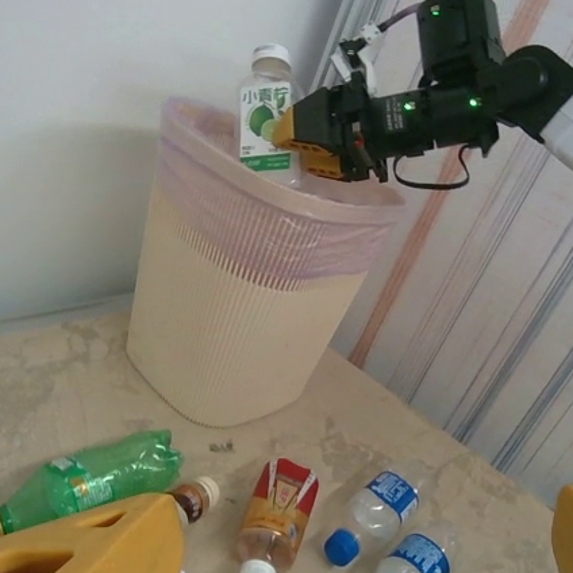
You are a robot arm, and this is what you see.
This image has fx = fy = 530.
Prompt: Work out how far left or right the bin @ (253,265) is from the claw. Answer in a sentence.
Response: My estimate is 99 millimeters to the left.

Prompt: How far from the camera would you say the bin @ (253,265) is? Tell me briefly.
Response: Roughly 480 millimeters from the viewpoint.

Prompt: How much approach distance remains between the fingertips and the green bottle @ (95,477)? Tell me briefly.
Response: Approximately 255 millimeters.

